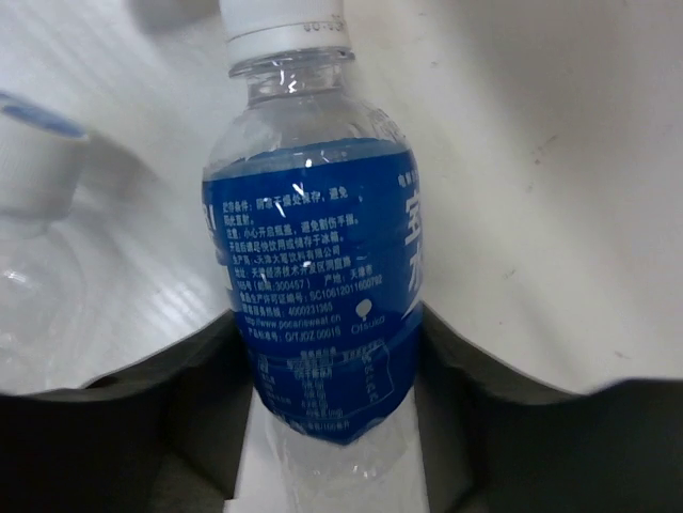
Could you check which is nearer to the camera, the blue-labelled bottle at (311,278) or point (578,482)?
point (578,482)
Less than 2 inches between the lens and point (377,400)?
No
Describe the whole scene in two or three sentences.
A clear plastic bottle with a white cap and a blue label printed in white Chinese text is in the middle, between two dark gripper fingers. Part of another clear object with a whitish top and a blue patch shows at the left edge. Everything is set against a pale surface with a few dark marks.
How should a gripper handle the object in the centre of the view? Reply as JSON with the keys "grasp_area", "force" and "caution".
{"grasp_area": "opposite sides of the bottle's body", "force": "gentle but firm", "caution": "avoid crushing the thin plastic or bumping the item to its left"}
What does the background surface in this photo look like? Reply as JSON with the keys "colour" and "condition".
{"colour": "white or off-white", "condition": "mostly plain, with a few small dark marks and soft shadows"}
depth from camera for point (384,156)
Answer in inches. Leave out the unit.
3.8
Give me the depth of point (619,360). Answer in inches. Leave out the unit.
8.4
